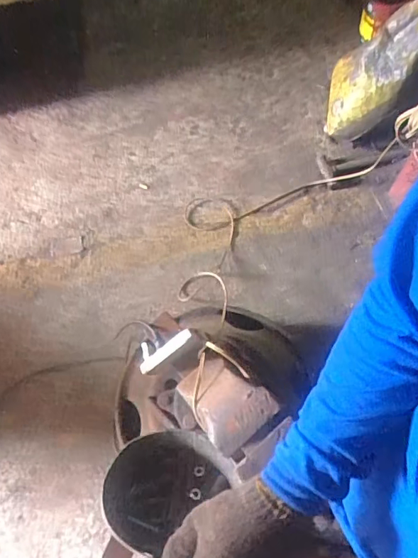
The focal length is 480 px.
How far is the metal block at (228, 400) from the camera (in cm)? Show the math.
Opposite edges: (191, 370), (252, 437)
Physical span ≈ 16.4 cm
Span in pixels = √((252 − 191)² + (437 − 370)²) = 91 px
Distance = focal length × physical span / span in pixels = 480 × 16.4 / 91 = 86.5 cm
